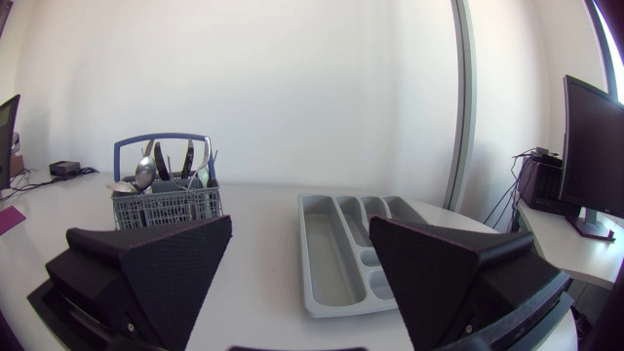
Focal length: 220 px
1. Who's closer to the camera, pixel column 428, row 77 or pixel column 190, row 288?
pixel column 190, row 288
2. Find the depth of pixel column 219, row 328. [centimetres] Number only.
20.8
3. At what distance from the camera does pixel column 239, row 129 appear, in centimetres? Number only.
77.3
